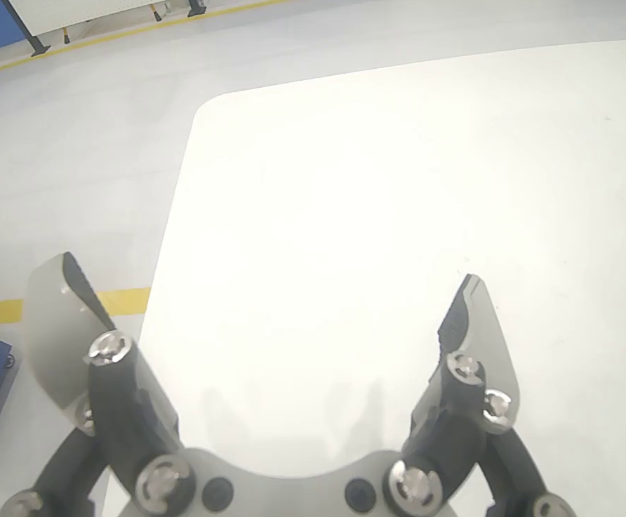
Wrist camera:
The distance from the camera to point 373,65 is 1861 mm.
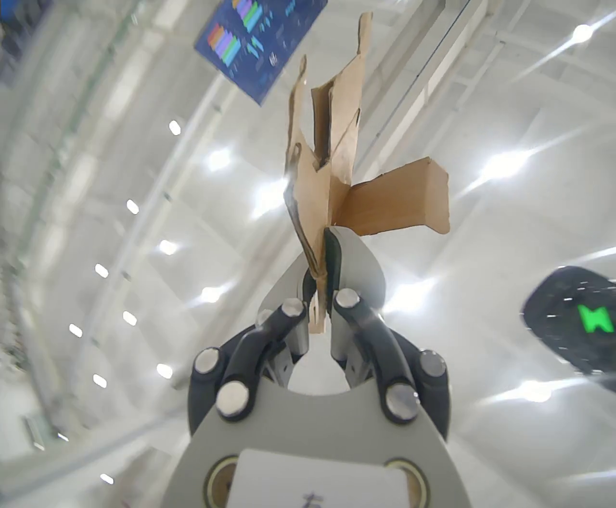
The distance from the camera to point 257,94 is 3079 mm.
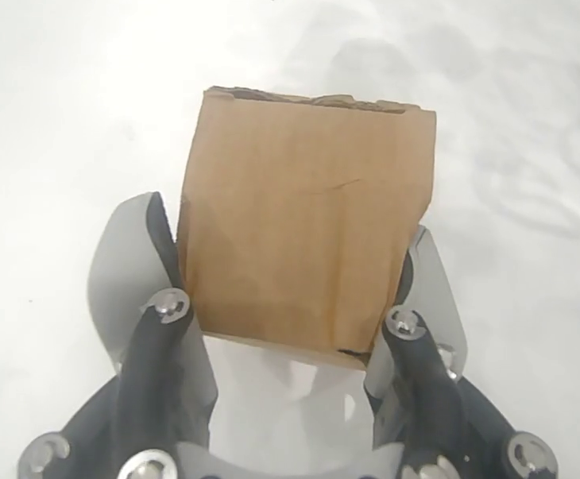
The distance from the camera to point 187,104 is 229 mm.
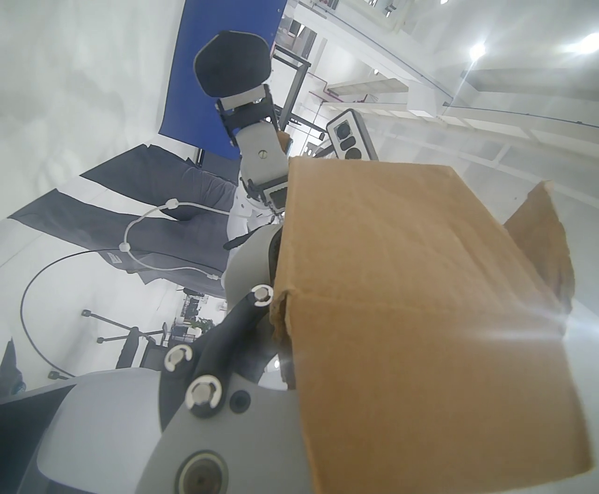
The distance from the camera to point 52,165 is 212 mm.
